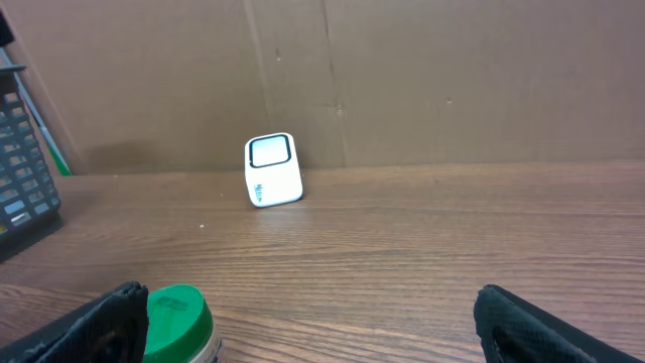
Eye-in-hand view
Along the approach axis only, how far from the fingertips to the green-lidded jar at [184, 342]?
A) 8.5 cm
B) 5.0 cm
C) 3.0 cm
A
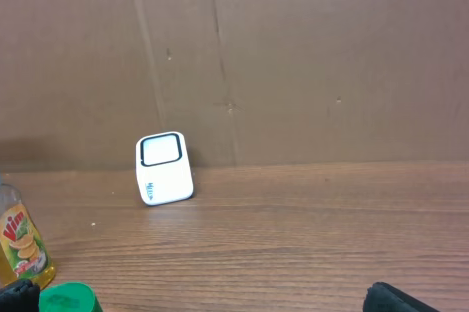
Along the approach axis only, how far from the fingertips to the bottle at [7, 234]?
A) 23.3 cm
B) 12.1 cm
A
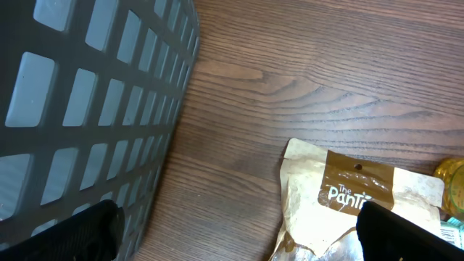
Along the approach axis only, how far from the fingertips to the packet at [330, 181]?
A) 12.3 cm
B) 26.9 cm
A
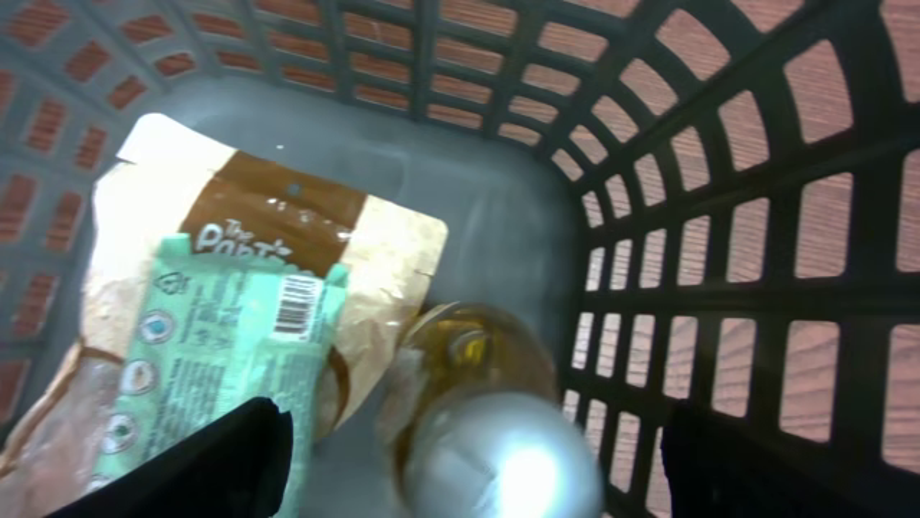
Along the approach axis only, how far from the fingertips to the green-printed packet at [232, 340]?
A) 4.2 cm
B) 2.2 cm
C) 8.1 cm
C
